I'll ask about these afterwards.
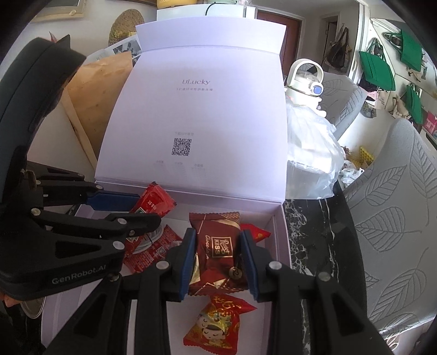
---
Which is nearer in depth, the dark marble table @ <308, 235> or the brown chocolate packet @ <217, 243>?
Should be the brown chocolate packet.
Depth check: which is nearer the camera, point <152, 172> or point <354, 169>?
Pretty sure it's point <152, 172>.
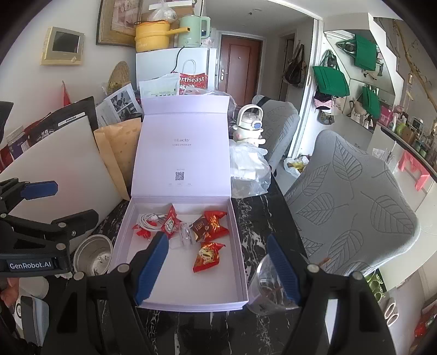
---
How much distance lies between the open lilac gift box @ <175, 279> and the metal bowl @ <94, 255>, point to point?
Looks like 0.181 metres.
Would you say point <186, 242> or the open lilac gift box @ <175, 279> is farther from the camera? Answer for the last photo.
Point <186, 242> is farther.
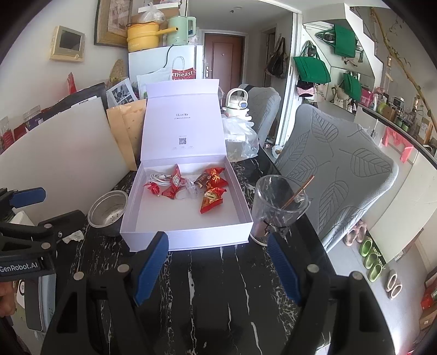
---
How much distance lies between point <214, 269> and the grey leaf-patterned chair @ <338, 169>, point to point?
0.439 metres or so.
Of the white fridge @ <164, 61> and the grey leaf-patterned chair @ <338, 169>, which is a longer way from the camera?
The white fridge, it's more distant.
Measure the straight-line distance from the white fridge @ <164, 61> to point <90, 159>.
Estimated: 0.902 metres.
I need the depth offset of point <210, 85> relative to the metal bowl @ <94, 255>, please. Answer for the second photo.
Approximately 0.647 metres.
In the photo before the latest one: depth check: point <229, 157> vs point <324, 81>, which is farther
Point <324, 81> is further away.
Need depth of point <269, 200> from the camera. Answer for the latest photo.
Close to 0.289 metres.
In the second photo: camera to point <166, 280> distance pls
I'd say 0.262 metres.
